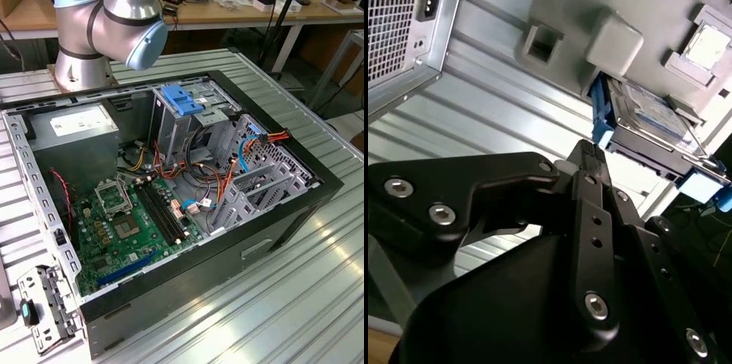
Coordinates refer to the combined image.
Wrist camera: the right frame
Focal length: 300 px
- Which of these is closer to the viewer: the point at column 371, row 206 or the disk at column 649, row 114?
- The nearer one is the point at column 371, row 206.
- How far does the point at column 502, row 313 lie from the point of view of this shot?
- Roughly 6.3 centimetres.
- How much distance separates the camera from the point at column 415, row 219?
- Its depth is about 7.0 centimetres.
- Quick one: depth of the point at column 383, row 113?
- Around 24.8 centimetres.
